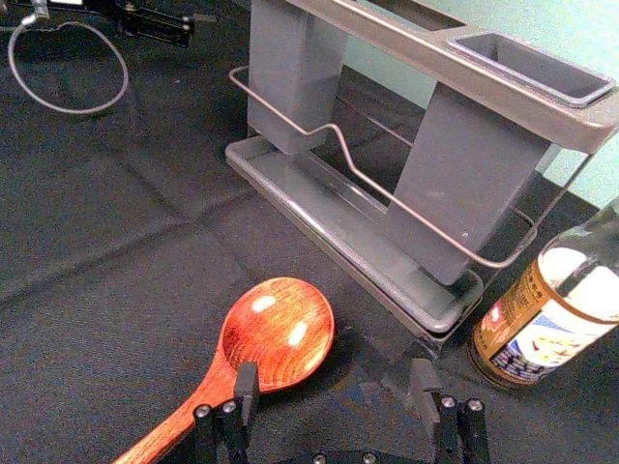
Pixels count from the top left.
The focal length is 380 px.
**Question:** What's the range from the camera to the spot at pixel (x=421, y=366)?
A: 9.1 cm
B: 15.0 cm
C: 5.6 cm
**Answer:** B

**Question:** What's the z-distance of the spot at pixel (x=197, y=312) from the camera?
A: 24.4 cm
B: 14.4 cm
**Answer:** A

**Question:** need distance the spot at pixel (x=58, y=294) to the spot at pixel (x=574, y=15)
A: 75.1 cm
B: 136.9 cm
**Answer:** A

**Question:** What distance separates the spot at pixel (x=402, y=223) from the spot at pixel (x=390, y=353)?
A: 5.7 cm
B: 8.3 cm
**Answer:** B

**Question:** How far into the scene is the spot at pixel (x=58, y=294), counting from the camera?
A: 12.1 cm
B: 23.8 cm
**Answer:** B

